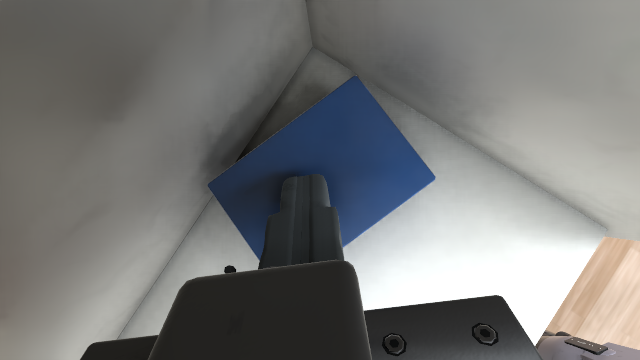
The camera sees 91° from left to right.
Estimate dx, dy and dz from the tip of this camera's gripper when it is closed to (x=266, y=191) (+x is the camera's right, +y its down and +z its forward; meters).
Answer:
(-0.022, -0.004, 0.009)

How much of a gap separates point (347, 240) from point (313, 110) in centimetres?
7.1

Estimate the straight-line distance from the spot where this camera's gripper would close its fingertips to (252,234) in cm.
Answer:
3.6

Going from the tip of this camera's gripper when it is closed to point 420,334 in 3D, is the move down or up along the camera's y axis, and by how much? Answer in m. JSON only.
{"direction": "down", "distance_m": 0.022}

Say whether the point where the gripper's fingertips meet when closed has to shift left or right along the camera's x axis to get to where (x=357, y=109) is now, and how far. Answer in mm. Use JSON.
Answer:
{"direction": "right", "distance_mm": 26}

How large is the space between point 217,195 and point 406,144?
0.338ft

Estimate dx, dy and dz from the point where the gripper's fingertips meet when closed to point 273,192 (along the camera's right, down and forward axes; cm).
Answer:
(-1.9, -0.3, 0.9)

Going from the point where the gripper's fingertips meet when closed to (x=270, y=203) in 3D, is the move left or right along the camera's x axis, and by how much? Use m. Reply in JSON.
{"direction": "left", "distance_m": 0.020}

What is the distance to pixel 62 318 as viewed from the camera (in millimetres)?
142

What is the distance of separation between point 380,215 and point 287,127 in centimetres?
6.7

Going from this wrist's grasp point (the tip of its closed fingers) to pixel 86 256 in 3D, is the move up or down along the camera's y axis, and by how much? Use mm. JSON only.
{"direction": "down", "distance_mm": 22}

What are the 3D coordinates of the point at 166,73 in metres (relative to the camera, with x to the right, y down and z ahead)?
(-0.053, -0.037, 0.110)

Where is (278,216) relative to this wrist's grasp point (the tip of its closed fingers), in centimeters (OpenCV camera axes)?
(-1.0, 0.5, -3.5)

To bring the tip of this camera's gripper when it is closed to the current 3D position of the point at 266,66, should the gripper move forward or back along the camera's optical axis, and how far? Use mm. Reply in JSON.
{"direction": "forward", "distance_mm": 19}

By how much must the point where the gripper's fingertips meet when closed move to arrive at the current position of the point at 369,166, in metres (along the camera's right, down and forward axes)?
(0.032, -0.017, 0.007)

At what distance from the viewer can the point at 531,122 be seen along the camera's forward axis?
0.488 feet

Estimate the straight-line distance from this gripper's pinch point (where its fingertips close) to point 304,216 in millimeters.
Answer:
36

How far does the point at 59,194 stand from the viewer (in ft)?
0.33

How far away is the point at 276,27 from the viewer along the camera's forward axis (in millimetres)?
161

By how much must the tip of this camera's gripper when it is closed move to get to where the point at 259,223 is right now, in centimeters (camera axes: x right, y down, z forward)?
(-2.6, 1.3, 0.8)
